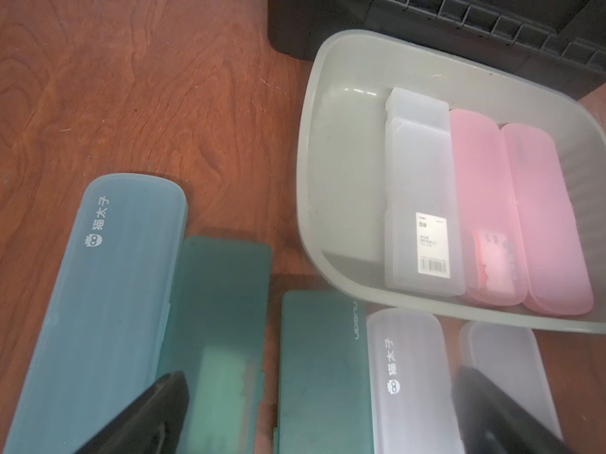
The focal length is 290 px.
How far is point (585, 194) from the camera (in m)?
0.339
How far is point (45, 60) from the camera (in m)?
0.273
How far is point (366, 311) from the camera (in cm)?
24.3
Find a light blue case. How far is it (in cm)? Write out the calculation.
Location: (93, 367)
Opposite edges: (47, 311), (160, 347)
Span in pixels = √((160 − 47)² + (347 − 311)²) = 119 px
Actual span ≈ 7.7 cm
Depth = focal length × actual span / span in pixels = 290 × 7.7 / 119 = 18.8 cm
